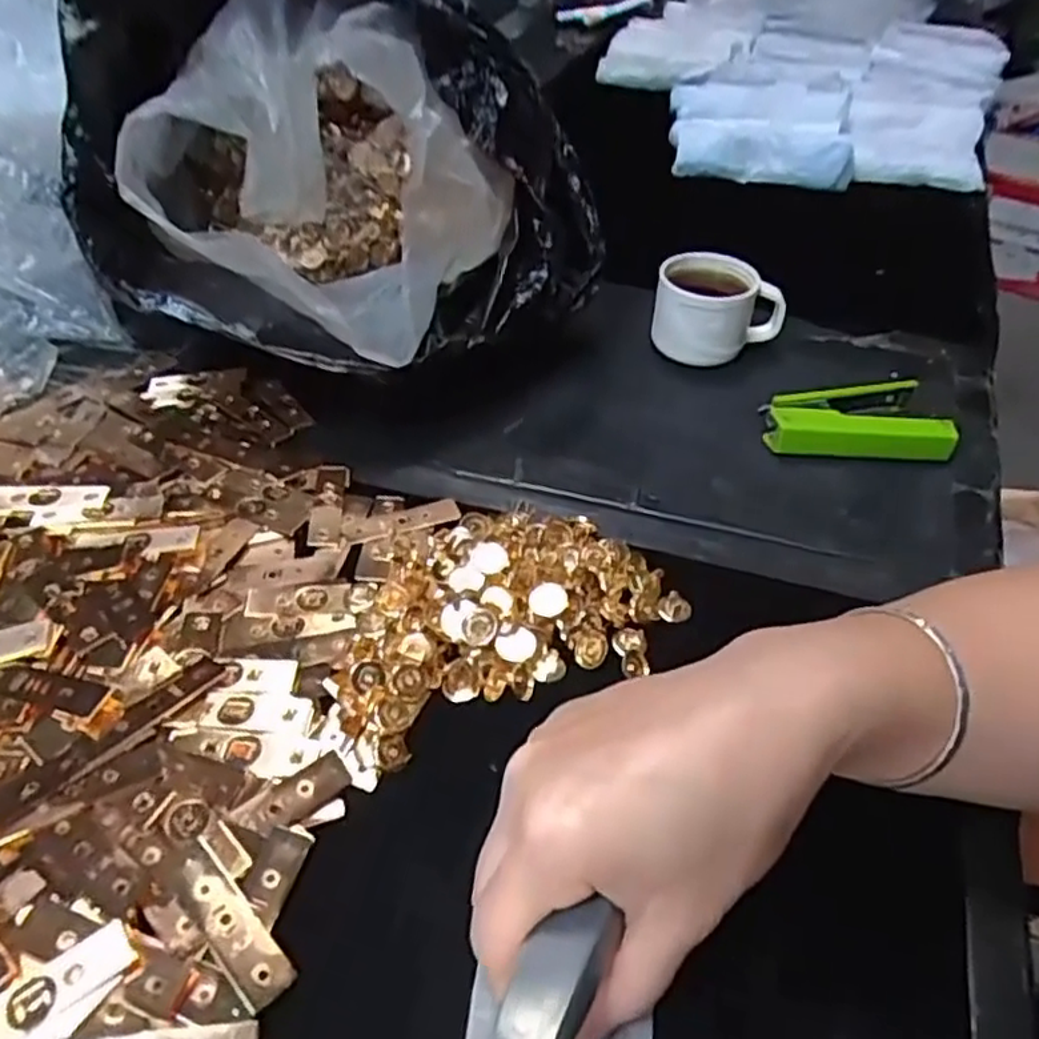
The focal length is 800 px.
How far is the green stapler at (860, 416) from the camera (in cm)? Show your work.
Edges: (760, 412), (952, 420)
Real span: about 11.3 cm
Span in the image = sqrt((952 - 760)^2 + (420 - 412)^2) = 192 px
Depth = focal length * real span / span in the image = 800 * 11.3 / 192 = 47.1 cm
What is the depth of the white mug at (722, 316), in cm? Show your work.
Edges: (653, 309), (786, 309)
Real span: about 8.7 cm
Span in the image = 786 - 653 = 133 px
Depth = focal length * real span / span in the image = 800 * 8.7 / 133 = 52.3 cm
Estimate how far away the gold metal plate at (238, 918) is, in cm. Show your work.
Edges: (183, 857), (278, 997)
Real span: about 5.6 cm
Span in the image = sqrt((278 - 183)^2 + (997 - 857)^2) = 169 px
Depth = focal length * real span / span in the image = 800 * 5.6 / 169 = 26.5 cm
